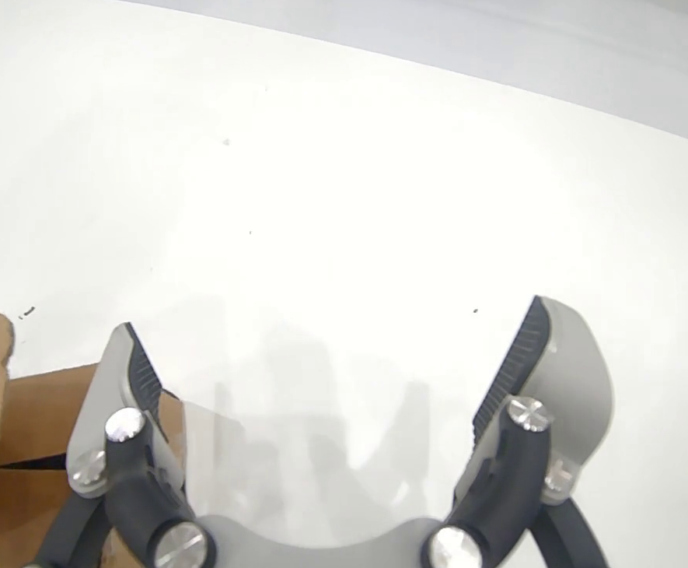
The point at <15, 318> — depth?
roughly 237 mm
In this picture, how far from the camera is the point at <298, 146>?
roughly 334 mm
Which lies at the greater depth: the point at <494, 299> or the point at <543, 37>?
the point at <543, 37>
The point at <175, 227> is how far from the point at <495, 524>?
roughly 283 mm
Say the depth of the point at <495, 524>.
roughly 63 mm
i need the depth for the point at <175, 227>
roughly 284 mm
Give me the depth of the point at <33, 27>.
roughly 430 mm
